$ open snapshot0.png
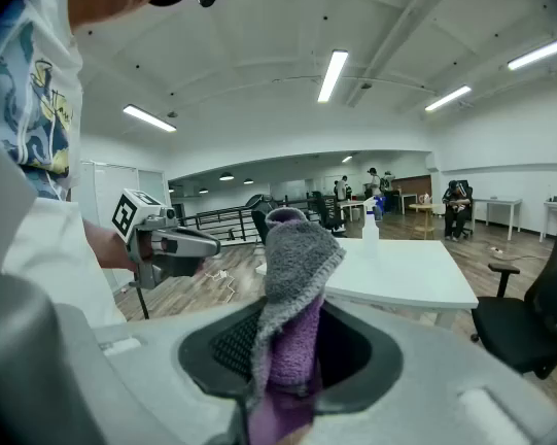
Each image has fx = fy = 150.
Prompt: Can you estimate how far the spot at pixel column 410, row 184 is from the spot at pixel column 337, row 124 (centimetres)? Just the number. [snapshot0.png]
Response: 398

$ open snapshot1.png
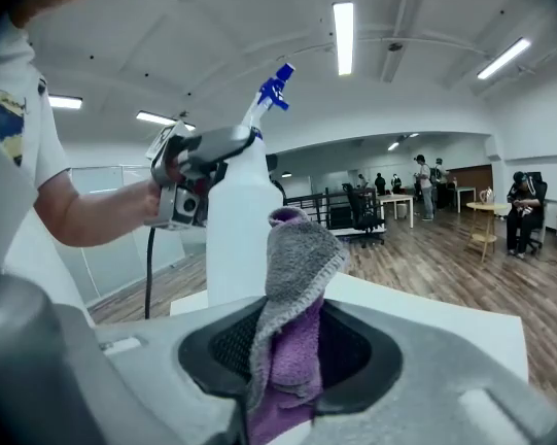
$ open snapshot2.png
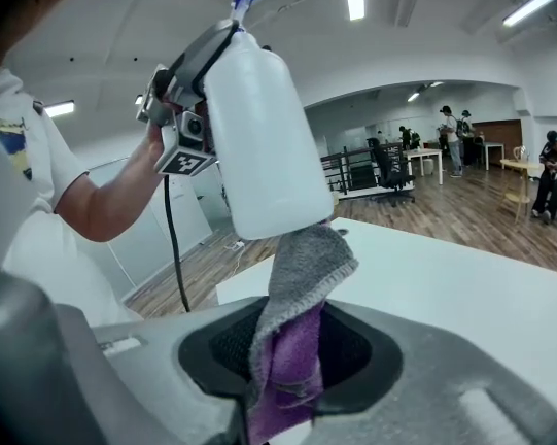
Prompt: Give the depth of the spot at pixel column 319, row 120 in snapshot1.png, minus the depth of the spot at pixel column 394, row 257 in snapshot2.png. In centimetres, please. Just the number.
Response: 254

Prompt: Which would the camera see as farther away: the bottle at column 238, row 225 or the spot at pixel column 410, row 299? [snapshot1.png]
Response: spot at pixel column 410, row 299

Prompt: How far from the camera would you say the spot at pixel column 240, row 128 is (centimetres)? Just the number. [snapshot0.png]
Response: 355

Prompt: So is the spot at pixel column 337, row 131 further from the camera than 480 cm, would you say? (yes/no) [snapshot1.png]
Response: no

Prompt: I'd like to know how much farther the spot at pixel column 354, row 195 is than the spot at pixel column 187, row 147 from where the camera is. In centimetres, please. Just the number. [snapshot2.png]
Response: 304

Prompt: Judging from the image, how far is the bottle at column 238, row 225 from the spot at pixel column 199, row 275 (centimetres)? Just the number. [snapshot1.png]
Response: 292

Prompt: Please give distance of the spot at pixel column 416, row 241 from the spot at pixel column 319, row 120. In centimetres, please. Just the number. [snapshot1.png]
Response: 310

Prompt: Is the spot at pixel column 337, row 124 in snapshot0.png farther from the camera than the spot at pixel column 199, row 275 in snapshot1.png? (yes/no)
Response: yes

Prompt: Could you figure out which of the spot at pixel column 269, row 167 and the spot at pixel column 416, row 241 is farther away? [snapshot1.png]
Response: spot at pixel column 416, row 241

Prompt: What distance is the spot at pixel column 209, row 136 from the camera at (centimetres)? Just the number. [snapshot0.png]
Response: 362

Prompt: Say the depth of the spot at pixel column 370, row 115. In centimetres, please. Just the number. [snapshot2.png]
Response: 393

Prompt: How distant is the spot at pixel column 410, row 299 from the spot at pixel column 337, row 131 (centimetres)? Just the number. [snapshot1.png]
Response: 342

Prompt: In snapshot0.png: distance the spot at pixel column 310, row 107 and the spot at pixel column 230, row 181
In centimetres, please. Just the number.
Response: 351

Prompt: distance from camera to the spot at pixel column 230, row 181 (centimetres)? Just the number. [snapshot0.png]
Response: 535

